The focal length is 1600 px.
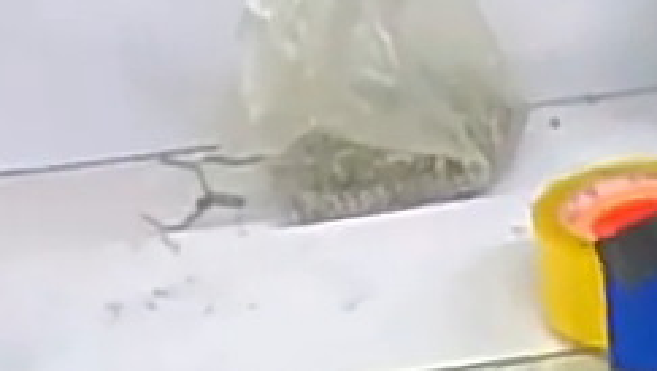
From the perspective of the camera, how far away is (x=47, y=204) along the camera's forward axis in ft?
2.818

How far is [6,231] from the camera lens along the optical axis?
0.841 meters

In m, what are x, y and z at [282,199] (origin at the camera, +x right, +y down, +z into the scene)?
(-0.025, 0.007, 0.862)

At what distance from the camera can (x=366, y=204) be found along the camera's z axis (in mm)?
850

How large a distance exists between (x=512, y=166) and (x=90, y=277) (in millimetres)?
234

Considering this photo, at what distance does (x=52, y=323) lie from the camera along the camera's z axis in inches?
30.33

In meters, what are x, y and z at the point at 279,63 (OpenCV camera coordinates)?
(-0.024, -0.059, 0.783)

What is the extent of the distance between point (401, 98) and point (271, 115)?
0.215 feet

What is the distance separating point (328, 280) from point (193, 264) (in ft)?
0.242

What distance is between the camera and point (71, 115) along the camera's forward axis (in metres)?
0.807

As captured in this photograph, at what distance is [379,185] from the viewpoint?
845 mm

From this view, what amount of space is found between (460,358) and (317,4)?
18.6cm

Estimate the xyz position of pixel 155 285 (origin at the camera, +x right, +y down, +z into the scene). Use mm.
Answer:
(-86, 50, 797)

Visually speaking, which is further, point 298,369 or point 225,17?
point 225,17

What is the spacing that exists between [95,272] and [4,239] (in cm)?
6.0

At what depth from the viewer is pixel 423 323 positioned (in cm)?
74.3

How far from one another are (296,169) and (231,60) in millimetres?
81

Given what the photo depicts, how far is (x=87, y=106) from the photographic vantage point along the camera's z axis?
2.647 ft

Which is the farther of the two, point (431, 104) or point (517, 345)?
point (431, 104)

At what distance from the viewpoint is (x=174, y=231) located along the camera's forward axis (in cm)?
83.5

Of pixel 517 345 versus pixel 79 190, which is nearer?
pixel 517 345
